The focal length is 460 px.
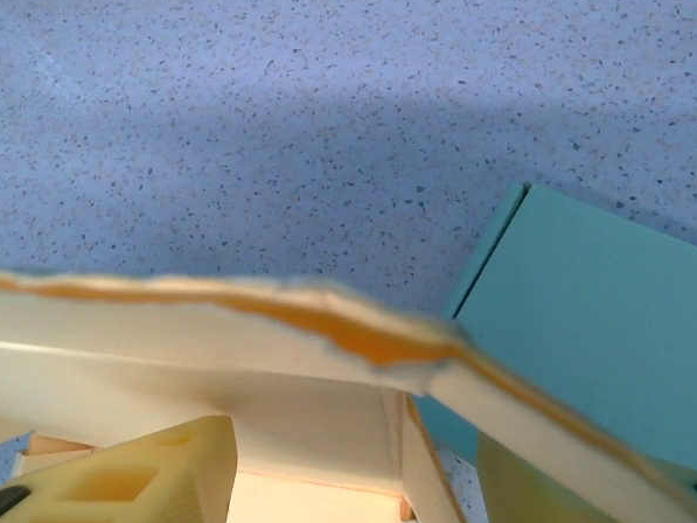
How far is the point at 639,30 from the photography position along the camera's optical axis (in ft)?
0.784

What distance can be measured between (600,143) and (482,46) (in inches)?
3.48

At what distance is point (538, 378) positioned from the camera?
6.00 inches

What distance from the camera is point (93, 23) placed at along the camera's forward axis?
0.360 m

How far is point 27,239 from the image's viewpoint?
291 millimetres

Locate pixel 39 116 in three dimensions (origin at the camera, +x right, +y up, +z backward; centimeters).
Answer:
(-22.8, 10.7, -33.4)

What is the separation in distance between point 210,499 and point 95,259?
0.235 meters

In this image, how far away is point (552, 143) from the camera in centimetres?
22.8

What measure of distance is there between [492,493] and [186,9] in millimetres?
373

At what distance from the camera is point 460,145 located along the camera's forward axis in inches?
9.44

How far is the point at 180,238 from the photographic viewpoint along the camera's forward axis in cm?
26.2

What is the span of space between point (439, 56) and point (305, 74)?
3.23 inches

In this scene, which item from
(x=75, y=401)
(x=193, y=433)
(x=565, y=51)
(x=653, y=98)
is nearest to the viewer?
(x=193, y=433)

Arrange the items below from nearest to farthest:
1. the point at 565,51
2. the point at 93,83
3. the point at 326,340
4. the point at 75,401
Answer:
the point at 326,340 → the point at 75,401 → the point at 565,51 → the point at 93,83

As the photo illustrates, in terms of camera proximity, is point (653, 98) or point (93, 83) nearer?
point (653, 98)

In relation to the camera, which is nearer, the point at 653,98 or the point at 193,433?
the point at 193,433

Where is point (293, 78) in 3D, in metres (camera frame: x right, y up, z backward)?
(-0.034, 0.114, -0.286)

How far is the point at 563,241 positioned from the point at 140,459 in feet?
0.500

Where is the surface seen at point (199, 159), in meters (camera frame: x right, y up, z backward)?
(-0.091, 0.063, -0.280)

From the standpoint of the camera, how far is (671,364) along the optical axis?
0.144m

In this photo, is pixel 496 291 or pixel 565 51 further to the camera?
pixel 565 51

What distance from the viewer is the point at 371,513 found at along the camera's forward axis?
17.9 centimetres

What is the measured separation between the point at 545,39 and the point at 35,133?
34.5 cm
